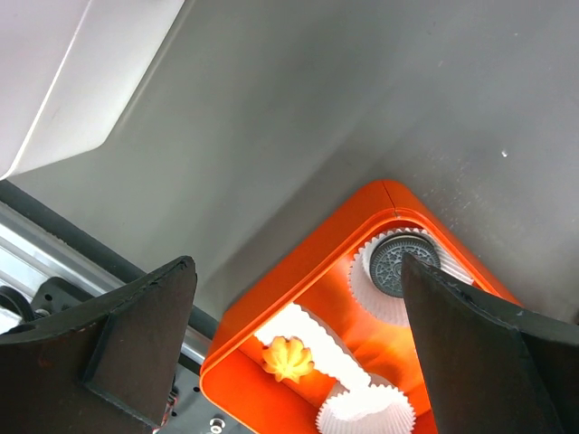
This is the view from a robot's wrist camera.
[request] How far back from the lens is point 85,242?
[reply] 27.0 centimeters
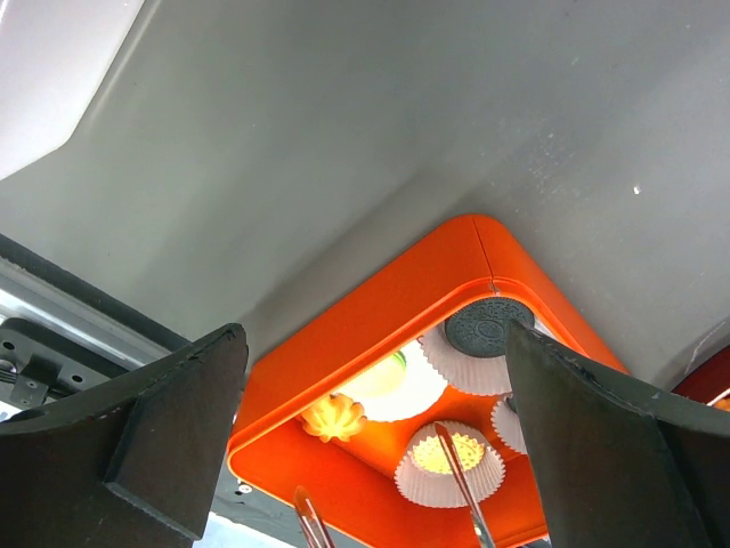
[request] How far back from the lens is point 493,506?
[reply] 30.2 centimeters
